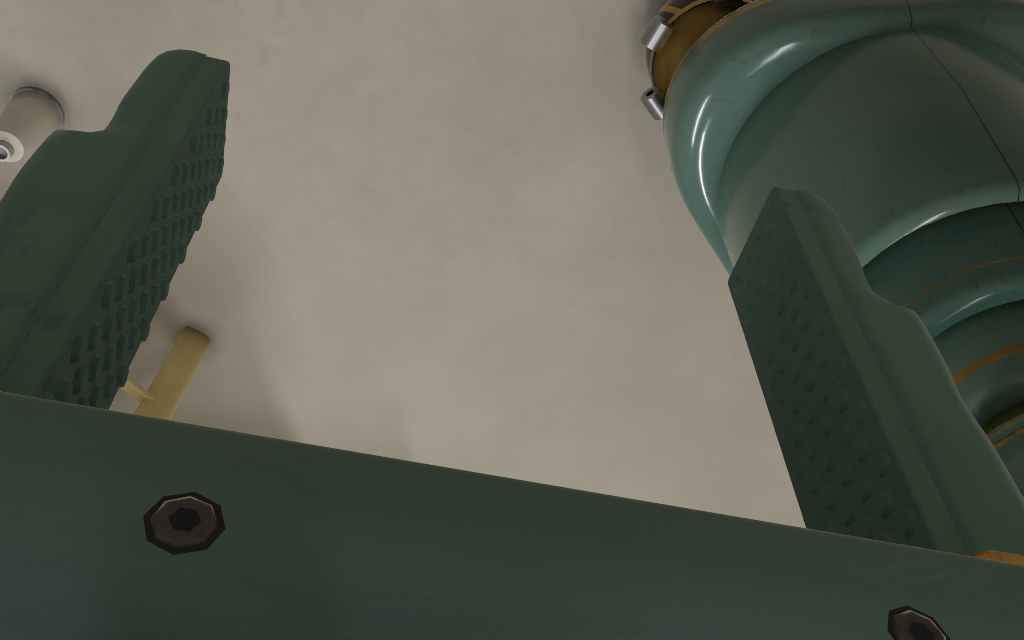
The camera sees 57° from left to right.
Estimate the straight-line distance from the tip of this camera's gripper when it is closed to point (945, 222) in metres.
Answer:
0.731

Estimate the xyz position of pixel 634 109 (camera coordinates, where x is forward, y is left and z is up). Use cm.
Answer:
(128.9, -16.7, 28.7)

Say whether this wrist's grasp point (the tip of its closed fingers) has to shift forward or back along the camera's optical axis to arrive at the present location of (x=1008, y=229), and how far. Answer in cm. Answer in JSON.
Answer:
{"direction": "forward", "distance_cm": 60.9}

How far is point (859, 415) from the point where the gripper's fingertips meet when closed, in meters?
0.067

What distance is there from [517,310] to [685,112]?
55.0cm

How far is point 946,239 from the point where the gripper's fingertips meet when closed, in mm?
719

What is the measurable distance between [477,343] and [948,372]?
1.426 metres

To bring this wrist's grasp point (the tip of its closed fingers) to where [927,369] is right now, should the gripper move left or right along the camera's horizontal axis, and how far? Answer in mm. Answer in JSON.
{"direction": "right", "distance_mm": 54}

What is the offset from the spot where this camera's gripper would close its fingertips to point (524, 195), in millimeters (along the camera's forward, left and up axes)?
(1220, -20, 158)

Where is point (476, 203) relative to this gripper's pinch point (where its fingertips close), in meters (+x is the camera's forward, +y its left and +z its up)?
(1.228, 0.050, 0.147)

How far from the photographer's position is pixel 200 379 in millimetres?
1585

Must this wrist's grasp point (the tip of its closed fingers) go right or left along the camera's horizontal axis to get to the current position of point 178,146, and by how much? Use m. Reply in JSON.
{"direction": "left", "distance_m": 0.039}

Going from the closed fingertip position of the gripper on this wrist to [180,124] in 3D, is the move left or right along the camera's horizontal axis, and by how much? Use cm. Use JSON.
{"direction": "left", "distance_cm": 4.0}

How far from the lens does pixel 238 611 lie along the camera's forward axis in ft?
0.180

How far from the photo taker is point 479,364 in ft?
5.146

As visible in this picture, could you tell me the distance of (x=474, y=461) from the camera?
1.710 meters

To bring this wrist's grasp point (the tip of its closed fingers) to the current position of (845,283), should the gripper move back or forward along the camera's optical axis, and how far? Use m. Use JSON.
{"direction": "back", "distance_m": 0.020}

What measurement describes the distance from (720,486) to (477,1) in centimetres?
100.2

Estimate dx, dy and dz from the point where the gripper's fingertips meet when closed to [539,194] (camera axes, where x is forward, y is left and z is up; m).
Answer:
(1.219, -0.042, 0.159)

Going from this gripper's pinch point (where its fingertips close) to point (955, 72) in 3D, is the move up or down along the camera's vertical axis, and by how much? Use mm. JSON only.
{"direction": "up", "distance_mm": 207}
